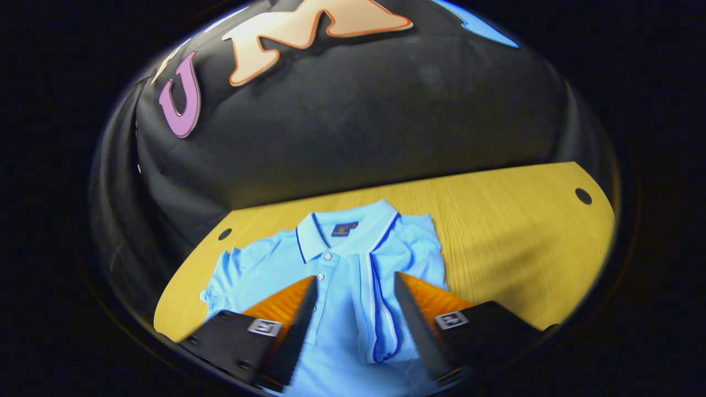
measured depth of the point at (315,267): 8.6 in
which nearer the point at (335,151) or the table at (497,220): the table at (497,220)
the point at (294,182) depth (from camera): 15.0 in
deeper of the point at (317,140) and the point at (433,123): the point at (317,140)
estimated depth of the point at (424,137): 10.5 in
